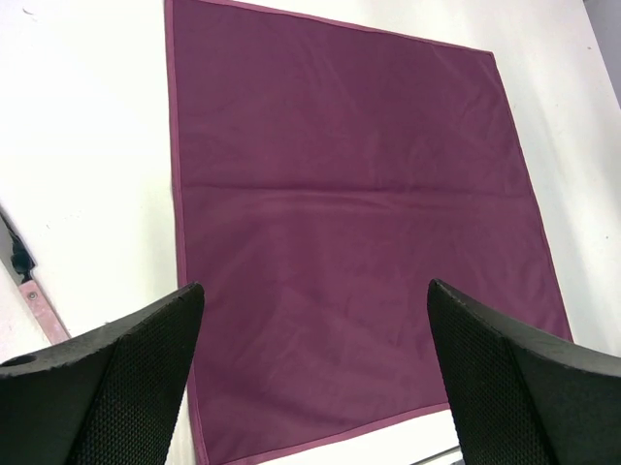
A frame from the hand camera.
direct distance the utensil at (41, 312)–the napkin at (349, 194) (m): 0.304
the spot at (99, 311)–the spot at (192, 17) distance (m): 0.311
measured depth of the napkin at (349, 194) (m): 0.424
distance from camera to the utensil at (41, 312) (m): 0.295
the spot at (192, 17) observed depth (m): 0.400
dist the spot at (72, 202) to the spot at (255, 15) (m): 0.285
